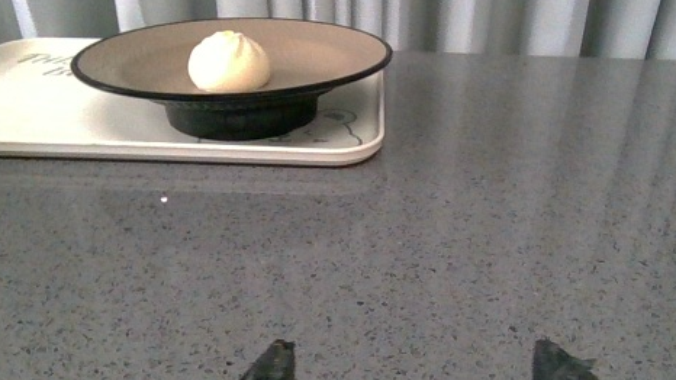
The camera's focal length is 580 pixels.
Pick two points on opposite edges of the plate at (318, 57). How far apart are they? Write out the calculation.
Real span ≈ 17.6 cm
Edge pixels: (95, 87), (376, 71)
Span in pixels = √((376 - 95)² + (87 - 71)²) = 281 px
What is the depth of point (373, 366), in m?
0.221
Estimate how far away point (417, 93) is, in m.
0.520
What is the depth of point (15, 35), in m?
0.691
